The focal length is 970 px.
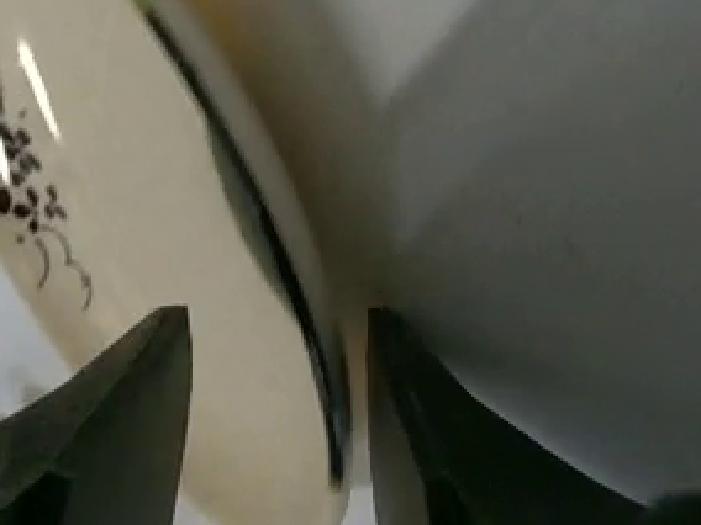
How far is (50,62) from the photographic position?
18.5cm

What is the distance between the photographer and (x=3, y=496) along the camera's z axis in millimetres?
77

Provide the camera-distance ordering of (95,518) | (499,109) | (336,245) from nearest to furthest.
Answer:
(95,518)
(499,109)
(336,245)

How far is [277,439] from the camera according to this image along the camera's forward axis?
199 mm

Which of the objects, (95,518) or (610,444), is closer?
(95,518)

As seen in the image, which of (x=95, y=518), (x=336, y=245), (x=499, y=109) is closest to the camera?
(x=95, y=518)

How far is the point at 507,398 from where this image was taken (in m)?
0.137

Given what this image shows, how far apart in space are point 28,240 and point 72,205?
29mm

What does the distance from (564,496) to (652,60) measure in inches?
1.61

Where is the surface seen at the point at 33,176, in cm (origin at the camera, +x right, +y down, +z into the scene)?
(-7.5, -2.0, 22.5)

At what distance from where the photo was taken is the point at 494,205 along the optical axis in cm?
11.9

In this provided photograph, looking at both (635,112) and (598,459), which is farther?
(598,459)

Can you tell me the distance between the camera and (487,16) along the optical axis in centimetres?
10.3

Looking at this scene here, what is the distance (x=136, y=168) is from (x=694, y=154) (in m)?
0.119

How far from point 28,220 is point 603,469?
162 mm

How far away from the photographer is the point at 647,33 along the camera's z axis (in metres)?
0.090

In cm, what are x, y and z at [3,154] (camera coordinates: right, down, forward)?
(-8.3, -2.6, 22.6)

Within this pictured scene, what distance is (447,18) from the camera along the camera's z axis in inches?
4.27

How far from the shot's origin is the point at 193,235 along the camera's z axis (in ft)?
0.593

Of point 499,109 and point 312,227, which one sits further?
point 312,227

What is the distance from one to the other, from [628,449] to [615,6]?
58 mm

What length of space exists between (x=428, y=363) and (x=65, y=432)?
4.4 cm

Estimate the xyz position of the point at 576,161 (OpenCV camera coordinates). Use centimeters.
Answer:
(2.4, -1.1, 10.5)
